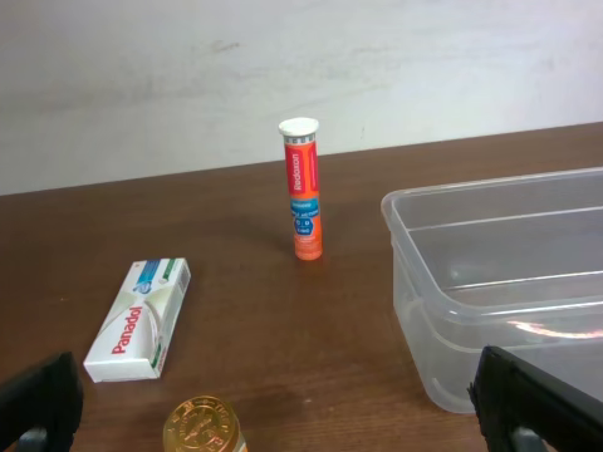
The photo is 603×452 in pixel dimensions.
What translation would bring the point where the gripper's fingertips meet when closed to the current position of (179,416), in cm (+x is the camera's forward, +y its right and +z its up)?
(11.8, -6.0, -6.8)

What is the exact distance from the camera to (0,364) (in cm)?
31.9

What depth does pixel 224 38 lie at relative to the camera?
20.80 inches

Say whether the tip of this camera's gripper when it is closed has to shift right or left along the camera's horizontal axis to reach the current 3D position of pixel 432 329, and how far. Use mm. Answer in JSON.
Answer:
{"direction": "right", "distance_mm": 80}

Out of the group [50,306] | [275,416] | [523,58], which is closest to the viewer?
[275,416]

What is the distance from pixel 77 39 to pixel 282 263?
0.400m

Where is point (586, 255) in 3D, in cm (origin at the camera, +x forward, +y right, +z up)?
(35.5, 24.1, -2.5)

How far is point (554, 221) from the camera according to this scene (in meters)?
0.335

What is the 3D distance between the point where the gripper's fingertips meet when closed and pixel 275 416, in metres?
0.196

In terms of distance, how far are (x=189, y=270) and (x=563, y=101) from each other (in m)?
0.597

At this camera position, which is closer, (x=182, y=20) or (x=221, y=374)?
(x=221, y=374)

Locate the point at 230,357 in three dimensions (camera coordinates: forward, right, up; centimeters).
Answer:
(31.2, -5.5, -10.1)

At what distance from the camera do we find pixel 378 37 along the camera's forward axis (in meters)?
0.549

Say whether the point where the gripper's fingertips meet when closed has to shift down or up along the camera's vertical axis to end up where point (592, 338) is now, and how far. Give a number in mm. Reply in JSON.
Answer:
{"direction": "down", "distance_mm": 26}

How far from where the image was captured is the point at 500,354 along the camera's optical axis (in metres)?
0.089

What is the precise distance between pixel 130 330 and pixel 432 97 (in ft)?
1.674

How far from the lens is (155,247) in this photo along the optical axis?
44.7cm

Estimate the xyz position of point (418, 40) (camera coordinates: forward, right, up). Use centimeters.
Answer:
(55.7, 15.8, 25.0)

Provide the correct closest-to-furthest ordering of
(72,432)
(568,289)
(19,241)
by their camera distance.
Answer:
(72,432), (568,289), (19,241)

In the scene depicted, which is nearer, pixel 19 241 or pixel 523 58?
pixel 19 241

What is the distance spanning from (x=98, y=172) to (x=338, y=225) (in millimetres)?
386

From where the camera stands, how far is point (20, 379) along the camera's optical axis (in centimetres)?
7.5

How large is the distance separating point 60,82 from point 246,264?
0.377 meters

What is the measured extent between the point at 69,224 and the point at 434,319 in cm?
46.9

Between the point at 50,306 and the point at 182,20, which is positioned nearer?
the point at 50,306

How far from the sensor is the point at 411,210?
310 millimetres

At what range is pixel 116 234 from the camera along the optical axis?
479 mm
